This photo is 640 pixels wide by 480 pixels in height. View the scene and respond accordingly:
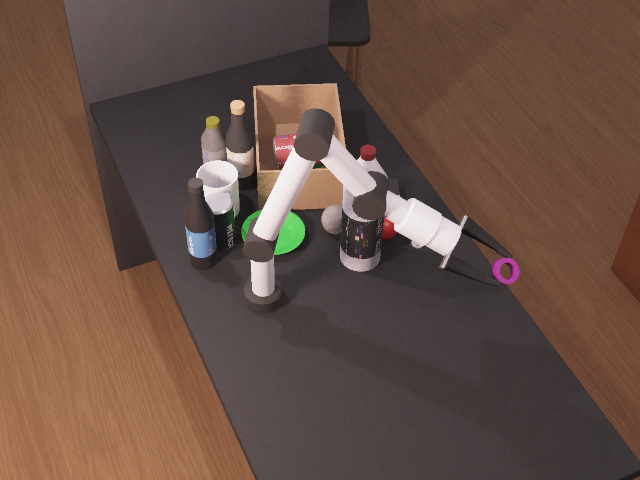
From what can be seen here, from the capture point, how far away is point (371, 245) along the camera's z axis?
6.477 ft

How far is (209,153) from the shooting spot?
6.992ft

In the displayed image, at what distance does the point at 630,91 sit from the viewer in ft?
11.476

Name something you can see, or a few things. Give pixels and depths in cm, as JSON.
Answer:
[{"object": "bottle", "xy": [200, 228], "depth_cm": 192.7}, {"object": "can", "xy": [222, 219], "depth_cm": 198.6}]

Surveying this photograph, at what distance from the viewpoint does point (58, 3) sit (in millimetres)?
3800

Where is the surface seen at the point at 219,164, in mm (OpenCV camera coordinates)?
(-224, -168, 2104)

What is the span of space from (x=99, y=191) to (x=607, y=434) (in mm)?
1894

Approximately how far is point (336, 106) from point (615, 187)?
1.321m

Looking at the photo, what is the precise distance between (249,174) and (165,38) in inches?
17.87

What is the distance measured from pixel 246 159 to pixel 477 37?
6.133 feet

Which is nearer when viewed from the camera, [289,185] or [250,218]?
[289,185]

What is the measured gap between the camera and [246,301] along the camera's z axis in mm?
1947

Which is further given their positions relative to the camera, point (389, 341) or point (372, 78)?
point (372, 78)

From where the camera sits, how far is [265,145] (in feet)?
7.512

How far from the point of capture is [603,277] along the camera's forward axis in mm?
2885

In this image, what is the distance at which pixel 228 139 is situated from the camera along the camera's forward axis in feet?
6.858

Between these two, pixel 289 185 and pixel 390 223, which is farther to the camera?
pixel 390 223

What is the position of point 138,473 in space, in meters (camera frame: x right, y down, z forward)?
(-0.462, 0.595, 2.408)
